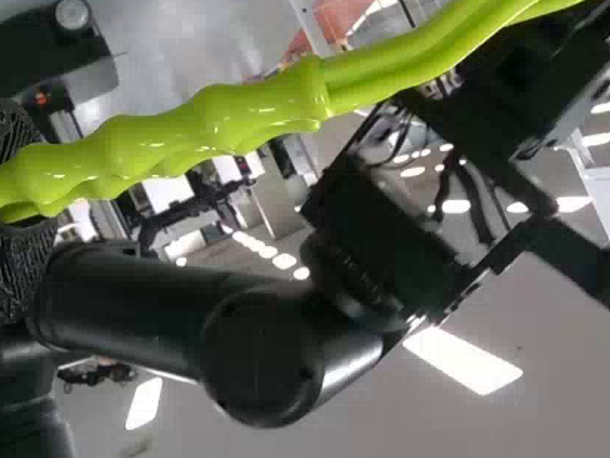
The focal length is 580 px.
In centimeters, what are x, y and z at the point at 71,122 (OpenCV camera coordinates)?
(-112.5, -51.6, 270.6)

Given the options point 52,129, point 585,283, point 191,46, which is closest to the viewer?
point 585,283

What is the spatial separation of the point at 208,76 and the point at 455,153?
4.413 m

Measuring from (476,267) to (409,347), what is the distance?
3.553 metres

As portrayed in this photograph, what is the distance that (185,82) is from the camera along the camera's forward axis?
172.13 inches

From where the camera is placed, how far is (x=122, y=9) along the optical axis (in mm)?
2749

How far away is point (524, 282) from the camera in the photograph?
12.601 feet

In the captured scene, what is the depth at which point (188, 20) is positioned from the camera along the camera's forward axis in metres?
3.248

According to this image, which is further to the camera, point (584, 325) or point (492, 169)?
point (584, 325)

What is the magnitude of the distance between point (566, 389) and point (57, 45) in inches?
108.26

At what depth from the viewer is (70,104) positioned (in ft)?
8.721

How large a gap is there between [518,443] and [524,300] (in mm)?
1240

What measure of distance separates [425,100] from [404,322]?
116 mm

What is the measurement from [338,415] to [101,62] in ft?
7.495

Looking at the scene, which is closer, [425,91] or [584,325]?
[425,91]

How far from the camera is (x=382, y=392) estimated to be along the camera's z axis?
3.414 meters

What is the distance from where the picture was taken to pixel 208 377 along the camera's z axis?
12.03 inches

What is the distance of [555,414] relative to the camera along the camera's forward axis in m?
2.663

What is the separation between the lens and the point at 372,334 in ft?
1.053

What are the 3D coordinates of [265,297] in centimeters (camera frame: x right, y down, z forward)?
(-2.1, 3.6, 30.7)

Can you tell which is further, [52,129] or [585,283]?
[52,129]

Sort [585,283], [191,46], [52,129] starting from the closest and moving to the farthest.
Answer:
[585,283], [52,129], [191,46]

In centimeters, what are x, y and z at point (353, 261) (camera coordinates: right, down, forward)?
(2.5, 1.7, 31.5)
